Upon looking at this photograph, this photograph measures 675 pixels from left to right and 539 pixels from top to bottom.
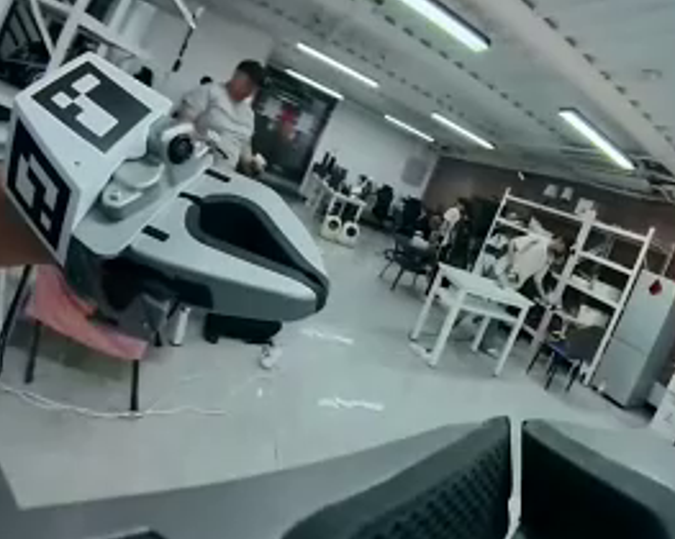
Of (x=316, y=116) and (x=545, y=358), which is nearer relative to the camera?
(x=545, y=358)

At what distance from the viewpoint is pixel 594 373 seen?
4.072 m

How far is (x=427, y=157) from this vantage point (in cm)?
667.9

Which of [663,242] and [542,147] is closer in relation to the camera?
[663,242]

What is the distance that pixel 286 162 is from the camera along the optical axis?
6.769 meters

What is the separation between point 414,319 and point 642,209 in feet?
12.214

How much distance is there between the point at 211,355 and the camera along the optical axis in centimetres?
275.8

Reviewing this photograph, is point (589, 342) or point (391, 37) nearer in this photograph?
point (589, 342)

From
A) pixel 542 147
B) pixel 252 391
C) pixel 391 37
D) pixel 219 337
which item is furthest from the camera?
pixel 542 147

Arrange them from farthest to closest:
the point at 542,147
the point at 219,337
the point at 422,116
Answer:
1. the point at 422,116
2. the point at 542,147
3. the point at 219,337

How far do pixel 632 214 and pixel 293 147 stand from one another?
18.376 feet

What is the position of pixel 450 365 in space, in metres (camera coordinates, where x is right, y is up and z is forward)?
(1.056, -0.971, 3.738)

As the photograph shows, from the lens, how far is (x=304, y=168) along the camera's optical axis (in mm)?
6835

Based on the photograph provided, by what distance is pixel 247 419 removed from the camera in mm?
2269

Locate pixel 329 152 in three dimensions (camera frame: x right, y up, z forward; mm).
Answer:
(-189, 1908, 6534)

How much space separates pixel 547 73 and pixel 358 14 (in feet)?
7.920

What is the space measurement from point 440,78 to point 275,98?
279.9cm

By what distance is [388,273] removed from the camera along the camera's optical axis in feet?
21.052

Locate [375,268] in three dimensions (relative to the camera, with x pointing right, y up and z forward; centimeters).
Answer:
(61.4, 1.7, 651.4)

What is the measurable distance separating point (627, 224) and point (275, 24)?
627.6cm

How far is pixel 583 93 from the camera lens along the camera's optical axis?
9.339 ft

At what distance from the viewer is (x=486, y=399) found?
320.4 cm

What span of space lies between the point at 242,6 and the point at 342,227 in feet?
12.564
